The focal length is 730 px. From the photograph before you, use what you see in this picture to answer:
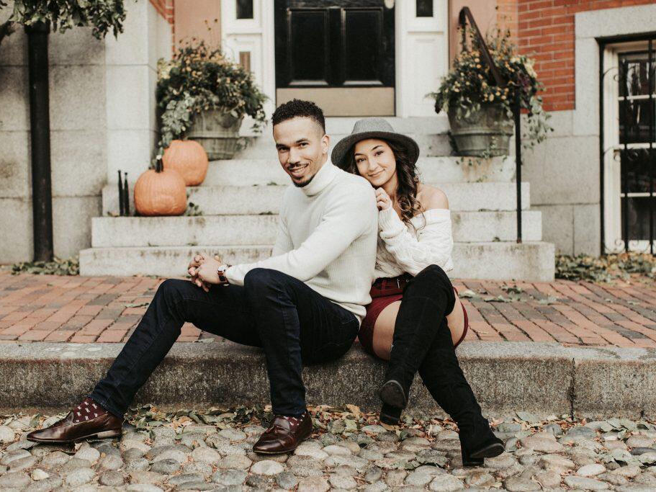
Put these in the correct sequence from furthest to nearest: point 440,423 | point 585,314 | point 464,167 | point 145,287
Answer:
point 464,167, point 145,287, point 585,314, point 440,423

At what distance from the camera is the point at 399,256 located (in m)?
2.80

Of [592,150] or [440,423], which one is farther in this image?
[592,150]

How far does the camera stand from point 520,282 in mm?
5337

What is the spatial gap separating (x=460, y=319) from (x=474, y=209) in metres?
3.17

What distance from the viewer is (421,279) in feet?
8.82

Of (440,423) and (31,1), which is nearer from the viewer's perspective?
(440,423)

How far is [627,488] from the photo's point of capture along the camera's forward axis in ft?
7.48

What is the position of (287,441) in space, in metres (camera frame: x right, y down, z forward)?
(-0.14, 0.68, 2.54)

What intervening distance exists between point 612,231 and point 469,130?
73.0 inches

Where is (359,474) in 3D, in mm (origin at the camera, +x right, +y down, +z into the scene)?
(107, 768, 2450)

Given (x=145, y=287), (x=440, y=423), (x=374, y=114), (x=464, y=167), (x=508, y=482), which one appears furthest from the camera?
(x=374, y=114)

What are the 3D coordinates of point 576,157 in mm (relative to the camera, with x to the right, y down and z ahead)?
(2318, -826, 6784)

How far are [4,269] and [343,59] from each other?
12.4 ft

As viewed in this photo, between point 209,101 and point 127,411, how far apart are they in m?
3.70

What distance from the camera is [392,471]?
2463 millimetres

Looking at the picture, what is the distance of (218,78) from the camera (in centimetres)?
619

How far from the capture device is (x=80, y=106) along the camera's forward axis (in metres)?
6.18

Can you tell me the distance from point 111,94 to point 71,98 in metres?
0.33

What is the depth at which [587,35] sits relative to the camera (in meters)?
6.67

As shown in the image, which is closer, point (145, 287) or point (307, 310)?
point (307, 310)

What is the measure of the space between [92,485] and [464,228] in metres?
3.88

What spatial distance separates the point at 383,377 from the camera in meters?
2.99
